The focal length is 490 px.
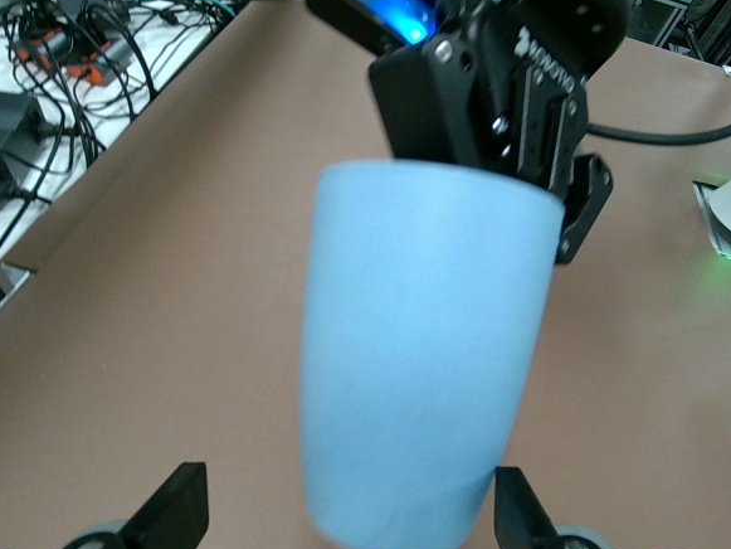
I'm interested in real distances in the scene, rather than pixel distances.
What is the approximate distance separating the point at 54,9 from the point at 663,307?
3.364 feet

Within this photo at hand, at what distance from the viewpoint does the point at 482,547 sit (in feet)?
1.43

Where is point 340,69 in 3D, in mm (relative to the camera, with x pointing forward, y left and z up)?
(906, 46, 375)

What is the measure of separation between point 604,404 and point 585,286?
0.18 metres

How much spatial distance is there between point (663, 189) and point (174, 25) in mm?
930

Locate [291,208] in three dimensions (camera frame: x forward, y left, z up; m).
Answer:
(0.662, 0.099, 0.088)

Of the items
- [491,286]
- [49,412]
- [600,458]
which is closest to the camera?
[491,286]

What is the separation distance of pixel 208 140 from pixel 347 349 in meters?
0.67

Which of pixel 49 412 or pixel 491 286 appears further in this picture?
pixel 49 412

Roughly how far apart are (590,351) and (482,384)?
0.53 metres

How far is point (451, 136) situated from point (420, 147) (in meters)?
0.01

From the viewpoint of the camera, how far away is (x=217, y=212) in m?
0.64

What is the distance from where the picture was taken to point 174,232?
23.79 inches

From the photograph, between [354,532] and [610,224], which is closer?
[354,532]

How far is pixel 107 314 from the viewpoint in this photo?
0.52m

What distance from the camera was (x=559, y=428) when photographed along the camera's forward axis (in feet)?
1.71

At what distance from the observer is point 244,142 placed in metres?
0.73

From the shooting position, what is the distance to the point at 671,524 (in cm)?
47.5

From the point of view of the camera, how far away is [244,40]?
35.82 inches

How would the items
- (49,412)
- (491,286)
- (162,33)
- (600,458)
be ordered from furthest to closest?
(162,33), (600,458), (49,412), (491,286)

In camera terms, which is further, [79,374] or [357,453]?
[79,374]

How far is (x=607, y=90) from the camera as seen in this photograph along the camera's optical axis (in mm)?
1035

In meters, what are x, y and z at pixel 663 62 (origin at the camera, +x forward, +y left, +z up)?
(1.186, -0.739, 0.526)
